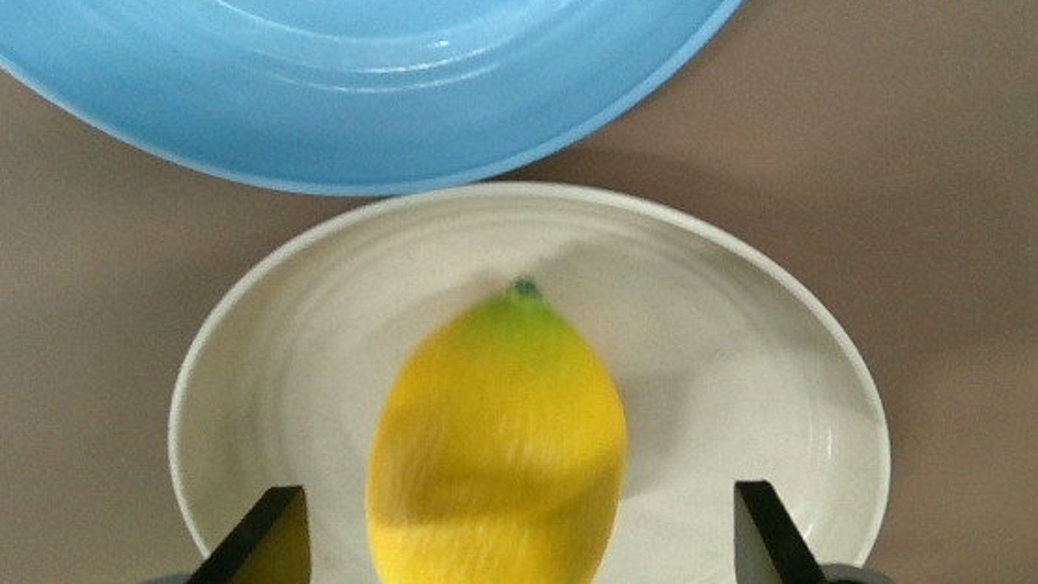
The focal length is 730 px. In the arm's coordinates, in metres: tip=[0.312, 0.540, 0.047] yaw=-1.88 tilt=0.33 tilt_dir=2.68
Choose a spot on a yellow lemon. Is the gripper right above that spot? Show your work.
Yellow lemon: pixel (497, 472)
Where the gripper would land: (524, 493)
Gap right in the picture ≈ -0.006 m
Gap up in the picture ≈ 0.005 m
Picture right, in the arm's axes = (cos(yaw), sin(yaw)) = (cos(-1.88), sin(-1.88)) = (-0.304, -0.953)
Picture up, in the arm's axes = (-sin(yaw), cos(yaw)) = (0.953, -0.304)
Move = gap right * picture right + gap up * picture up = -0.006 * (-0.304, -0.953) + 0.005 * (0.953, -0.304) = (0.007, 0.004) m
Goal = tip + move = (0.312, 0.540) + (0.007, 0.004) = (0.319, 0.544) m
Length of the move = sqrt(0.007^2 + 0.004^2) = 0.008 m
Lined up (within 0.02 m)? 0.008 < 0.02, so yes
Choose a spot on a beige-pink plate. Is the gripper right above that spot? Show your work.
Beige-pink plate: pixel (773, 361)
Where the gripper would land: (524, 493)
Gap right in the picture ≈ 0.062 m
Gap up in the picture ≈ 0.012 m
Picture right, in the arm's axes = (cos(yaw), sin(yaw)) = (cos(-1.88), sin(-1.88)) = (-0.304, -0.953)
Picture up, in the arm's axes = (-sin(yaw), cos(yaw)) = (0.953, -0.304)
Move = gap right * picture right + gap up * picture up = 0.062 * (-0.304, -0.953) + 0.012 * (0.953, -0.304) = (-0.007, -0.063) m
Goal = tip + move = (0.312, 0.540) + (-0.007, -0.063) = (0.305, 0.477) m
Length of the move = sqrt((-0.007)^2 + (-0.063)^2) = 0.063 m
Lined up (within 0.02 m)? 0.063 >= 0.02, so no
